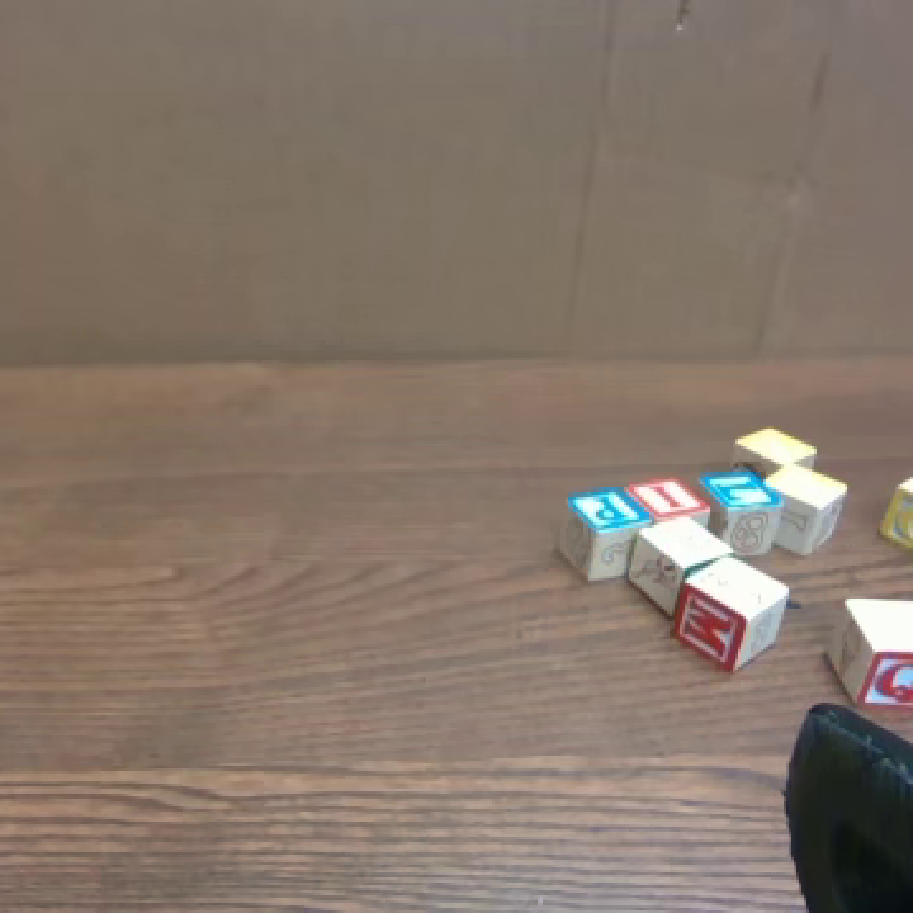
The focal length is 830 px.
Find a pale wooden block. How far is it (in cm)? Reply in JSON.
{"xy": [731, 604], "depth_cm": 32.9}
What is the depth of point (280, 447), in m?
0.510
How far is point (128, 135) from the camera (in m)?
0.563
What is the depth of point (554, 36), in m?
0.528
